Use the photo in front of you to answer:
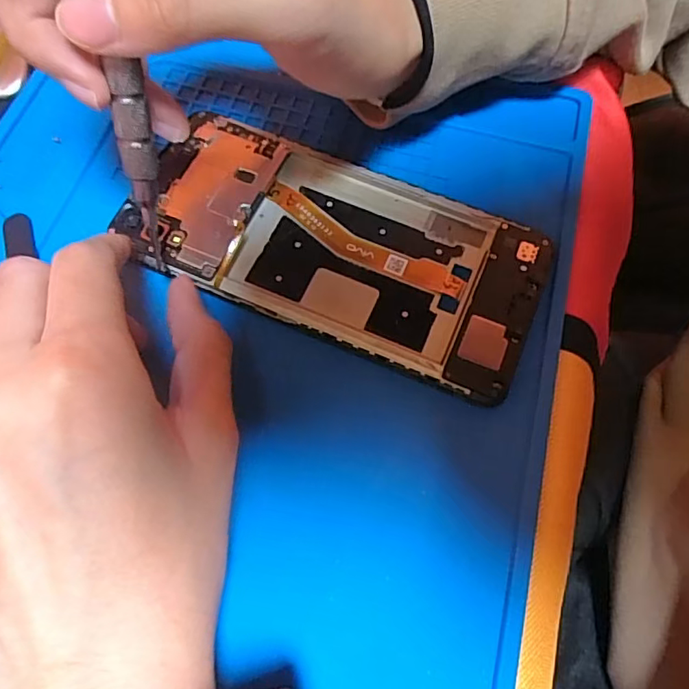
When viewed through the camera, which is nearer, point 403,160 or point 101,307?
point 101,307

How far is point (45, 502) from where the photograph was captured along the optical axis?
4.45 inches

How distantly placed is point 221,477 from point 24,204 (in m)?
0.137

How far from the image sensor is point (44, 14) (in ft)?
0.431

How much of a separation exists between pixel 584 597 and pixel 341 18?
1.134ft

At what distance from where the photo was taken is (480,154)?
0.732ft

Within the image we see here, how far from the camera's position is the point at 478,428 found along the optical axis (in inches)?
7.01

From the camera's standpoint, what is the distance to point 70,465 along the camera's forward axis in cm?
11.3

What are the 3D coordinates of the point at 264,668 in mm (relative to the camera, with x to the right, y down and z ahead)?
(-22, 88, 148)

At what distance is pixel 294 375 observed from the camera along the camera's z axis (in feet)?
0.599

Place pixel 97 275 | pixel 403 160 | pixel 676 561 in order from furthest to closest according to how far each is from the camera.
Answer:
pixel 676 561
pixel 403 160
pixel 97 275

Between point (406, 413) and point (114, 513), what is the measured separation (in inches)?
3.74

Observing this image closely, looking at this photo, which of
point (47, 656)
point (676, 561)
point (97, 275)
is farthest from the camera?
point (676, 561)

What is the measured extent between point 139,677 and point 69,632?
0.059 ft

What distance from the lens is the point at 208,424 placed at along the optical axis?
14.8 cm

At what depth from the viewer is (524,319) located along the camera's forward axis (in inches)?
7.31

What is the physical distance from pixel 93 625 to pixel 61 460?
0.036m

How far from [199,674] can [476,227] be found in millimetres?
165

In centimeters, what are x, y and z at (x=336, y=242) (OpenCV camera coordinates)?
(-0.3, -3.7, 20.0)

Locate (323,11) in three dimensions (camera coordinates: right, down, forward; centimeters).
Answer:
(-0.5, -7.9, 13.0)

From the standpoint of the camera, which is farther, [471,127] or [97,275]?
[471,127]

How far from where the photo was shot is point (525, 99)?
0.235 m
